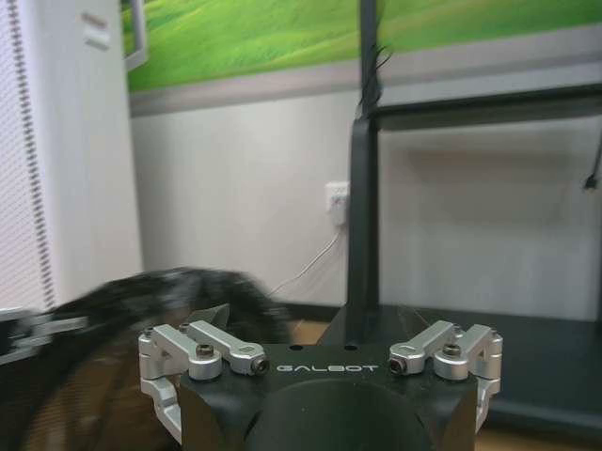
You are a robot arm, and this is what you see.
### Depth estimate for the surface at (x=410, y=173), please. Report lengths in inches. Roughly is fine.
About 40 in.

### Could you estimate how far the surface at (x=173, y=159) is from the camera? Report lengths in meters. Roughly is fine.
About 1.25 m.

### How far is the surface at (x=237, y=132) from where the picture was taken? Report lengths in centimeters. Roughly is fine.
About 116 cm.

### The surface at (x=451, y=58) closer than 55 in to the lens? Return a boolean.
True

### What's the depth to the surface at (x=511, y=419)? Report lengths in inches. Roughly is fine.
About 22 in.

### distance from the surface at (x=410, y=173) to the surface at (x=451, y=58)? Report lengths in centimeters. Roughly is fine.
About 31 cm.

